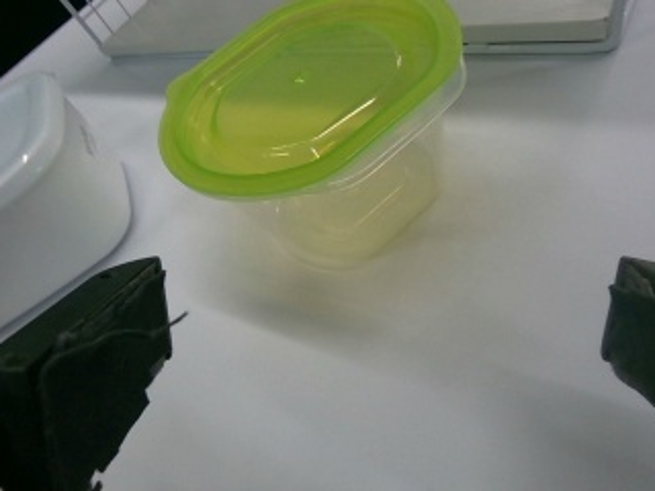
camera depth of the white container seen at (x=5, y=193)	18.7 cm
camera-to-spot at (x=340, y=199) distance	19.8 cm
line length the white container seen at (x=5, y=193) to the spot at (x=299, y=461)	15.9 cm
further back: the spot at (x=619, y=215) or the spot at (x=177, y=354)	the spot at (x=177, y=354)
